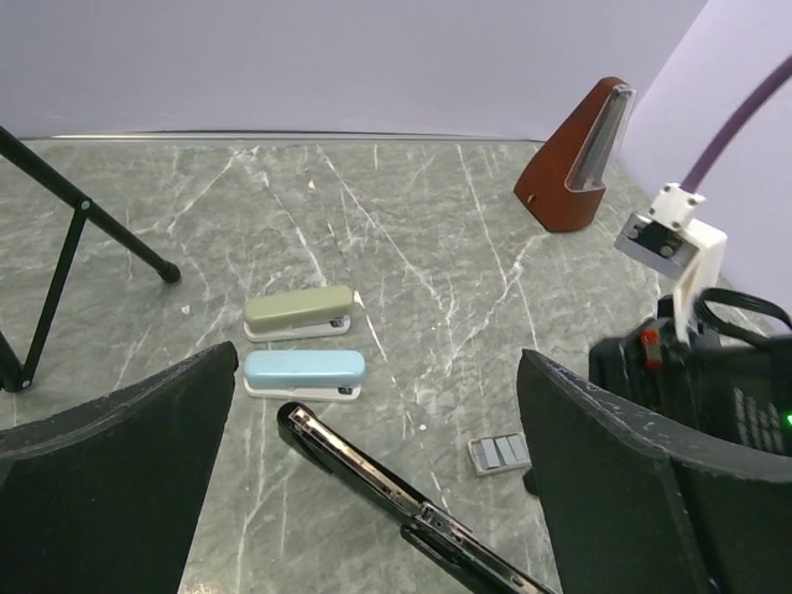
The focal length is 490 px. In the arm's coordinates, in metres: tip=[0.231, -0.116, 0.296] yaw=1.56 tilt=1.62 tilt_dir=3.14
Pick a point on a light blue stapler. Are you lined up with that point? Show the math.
Light blue stapler: pixel (276, 374)
Spot straight below the gripper: (284, 575)
Gap right in the image ~ -0.034 m
Gap up in the image ~ 0.145 m
Image right, in the arm's axes = (cos(yaw), sin(yaw)) = (cos(1.56), sin(1.56)) = (0.011, 1.000)
Image up, in the arm's axes = (-sin(yaw), cos(yaw)) = (-1.000, 0.011)
Move = gap right * image right + gap up * image up = -0.034 * (0.011, 1.000) + 0.145 * (-1.000, 0.011) = (-0.145, -0.032) m
Goal = tip + move = (0.231, -0.116) + (-0.145, -0.032) = (0.086, -0.148) m
Distance to move = sqrt((-0.145)**2 + (-0.032)**2) = 0.148 m
Lined up (within 0.02 m)? 0.148 >= 0.02, so no
